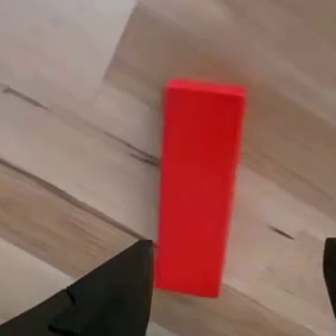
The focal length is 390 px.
**how wide would u say the crimson block at [198, 188] is
A rough figure will do. Spell it out.**
three centimetres

**Distance of the crimson block at [198, 188] from the lens? A rough figure will do. Spell it out.**
fifteen centimetres

